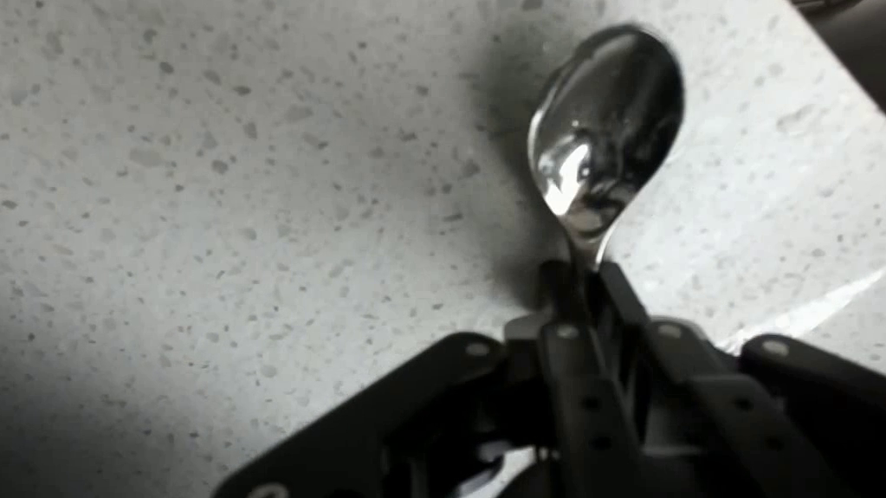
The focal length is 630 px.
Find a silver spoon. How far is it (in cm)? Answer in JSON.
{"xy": [611, 119], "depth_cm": 13.3}
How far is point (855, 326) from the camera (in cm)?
18.2
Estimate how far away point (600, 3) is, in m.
0.135
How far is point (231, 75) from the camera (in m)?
0.138
